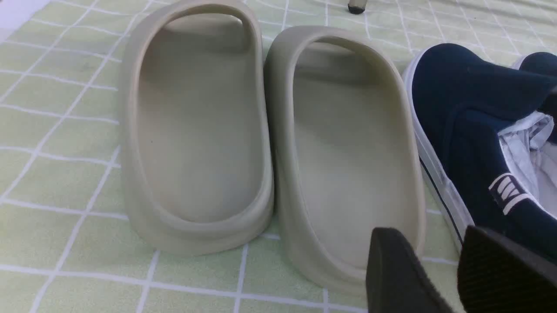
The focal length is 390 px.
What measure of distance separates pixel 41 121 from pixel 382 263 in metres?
0.238

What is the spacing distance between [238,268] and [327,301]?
0.057 meters

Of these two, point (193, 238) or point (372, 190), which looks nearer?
point (193, 238)

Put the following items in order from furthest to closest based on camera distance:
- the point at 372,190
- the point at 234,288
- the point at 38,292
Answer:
the point at 372,190 > the point at 234,288 > the point at 38,292

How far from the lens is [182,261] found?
21.9 cm

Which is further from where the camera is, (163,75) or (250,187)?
(163,75)

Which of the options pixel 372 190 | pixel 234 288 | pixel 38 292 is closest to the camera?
pixel 38 292

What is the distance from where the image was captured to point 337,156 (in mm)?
277

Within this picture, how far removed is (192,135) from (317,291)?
0.125 meters

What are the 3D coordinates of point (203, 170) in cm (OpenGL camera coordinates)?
(-4.7, -0.6, -23.5)

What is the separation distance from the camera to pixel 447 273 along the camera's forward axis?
274 millimetres

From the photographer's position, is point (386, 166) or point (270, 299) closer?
point (270, 299)

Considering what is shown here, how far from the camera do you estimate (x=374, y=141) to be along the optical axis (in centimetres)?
28.0

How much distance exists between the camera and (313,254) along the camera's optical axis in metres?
0.215

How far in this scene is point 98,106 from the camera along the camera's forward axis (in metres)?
0.273

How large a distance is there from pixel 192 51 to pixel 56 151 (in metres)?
0.117

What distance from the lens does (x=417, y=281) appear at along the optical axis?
0.294 feet

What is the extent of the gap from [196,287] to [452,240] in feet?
0.642

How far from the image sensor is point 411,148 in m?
0.267

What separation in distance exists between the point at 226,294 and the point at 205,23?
0.201 metres

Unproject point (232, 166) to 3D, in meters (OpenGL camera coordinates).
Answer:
(-0.029, -0.003, -0.240)

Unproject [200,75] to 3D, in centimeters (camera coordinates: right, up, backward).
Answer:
(-5.8, 6.2, -28.5)

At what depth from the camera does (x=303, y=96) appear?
29.6 centimetres
